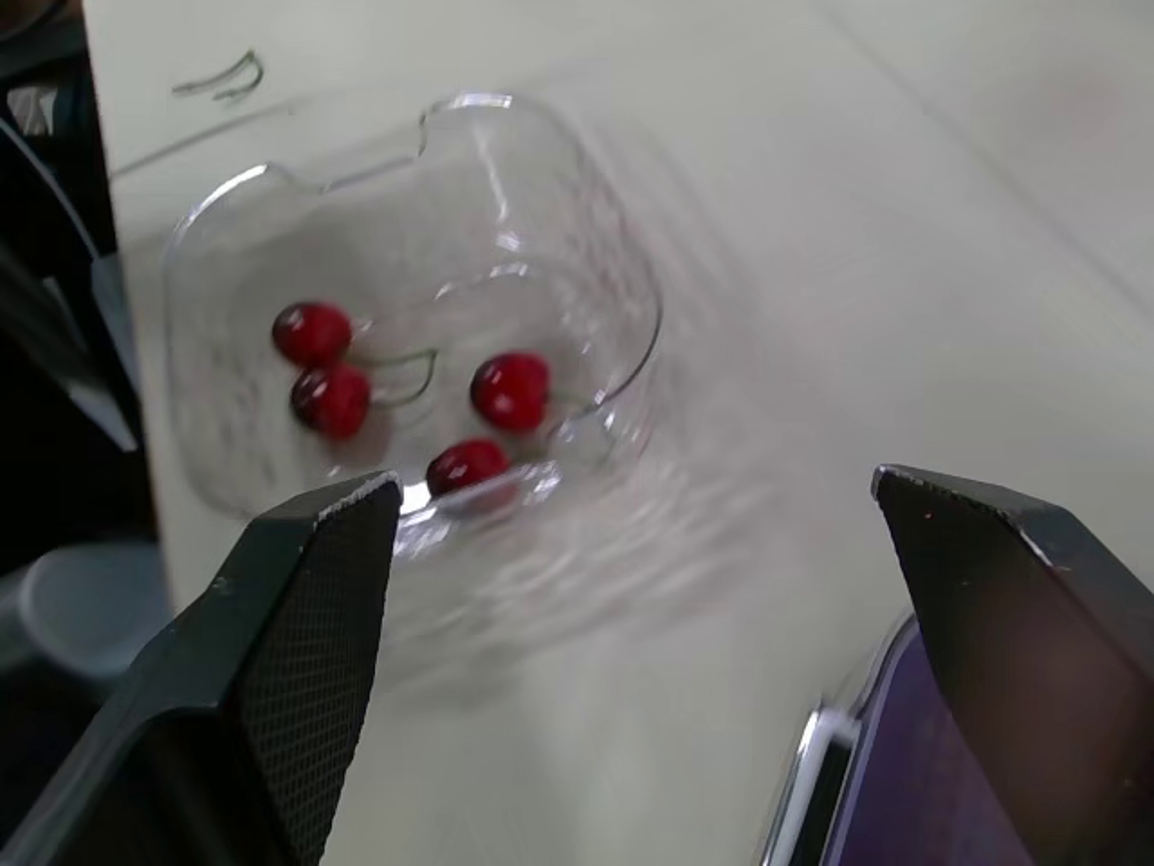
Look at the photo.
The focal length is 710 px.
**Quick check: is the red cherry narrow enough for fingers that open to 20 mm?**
no

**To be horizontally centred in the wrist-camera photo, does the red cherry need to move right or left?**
right

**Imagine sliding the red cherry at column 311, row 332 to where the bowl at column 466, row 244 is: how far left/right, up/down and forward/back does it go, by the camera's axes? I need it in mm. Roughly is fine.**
right: 57, up: 46, forward: 38

